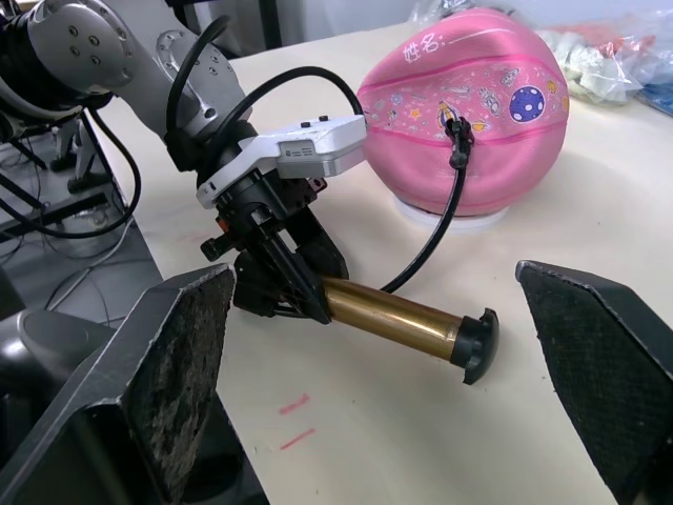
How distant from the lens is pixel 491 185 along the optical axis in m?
0.31

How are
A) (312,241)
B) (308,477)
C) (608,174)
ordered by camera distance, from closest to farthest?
(308,477) < (312,241) < (608,174)

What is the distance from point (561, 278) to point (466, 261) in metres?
0.26

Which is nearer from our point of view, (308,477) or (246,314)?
(308,477)

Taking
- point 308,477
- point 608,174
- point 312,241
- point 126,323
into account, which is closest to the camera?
point 126,323

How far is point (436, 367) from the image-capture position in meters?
0.27

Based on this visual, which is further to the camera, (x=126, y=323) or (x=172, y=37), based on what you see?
(x=172, y=37)

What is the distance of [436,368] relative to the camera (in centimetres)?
26.5

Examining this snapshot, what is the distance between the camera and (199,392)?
0.08 metres

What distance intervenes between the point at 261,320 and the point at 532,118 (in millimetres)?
243

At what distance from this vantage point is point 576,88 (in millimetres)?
552

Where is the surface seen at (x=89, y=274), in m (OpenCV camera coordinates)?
(-0.785, 0.080, 1.298)

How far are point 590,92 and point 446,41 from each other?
33.8 centimetres

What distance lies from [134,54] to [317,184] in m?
0.13

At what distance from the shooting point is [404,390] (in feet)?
0.84

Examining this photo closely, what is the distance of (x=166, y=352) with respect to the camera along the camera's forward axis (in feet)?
0.21

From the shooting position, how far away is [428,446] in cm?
22.9

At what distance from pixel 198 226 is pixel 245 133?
166 millimetres

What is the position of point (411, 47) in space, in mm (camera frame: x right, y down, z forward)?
(60, -161, 329)

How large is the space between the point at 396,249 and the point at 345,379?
131mm

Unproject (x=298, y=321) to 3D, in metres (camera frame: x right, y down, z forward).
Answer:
(-0.028, 0.052, 0.298)

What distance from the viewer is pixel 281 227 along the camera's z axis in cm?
25.5

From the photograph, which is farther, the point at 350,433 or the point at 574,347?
the point at 350,433
